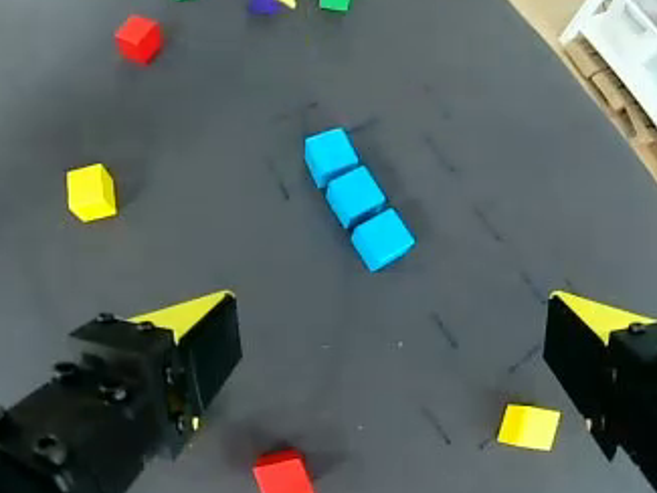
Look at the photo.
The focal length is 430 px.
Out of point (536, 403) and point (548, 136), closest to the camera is point (536, 403).
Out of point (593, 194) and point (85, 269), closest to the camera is point (85, 269).
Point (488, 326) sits 31 centimeters from the camera.
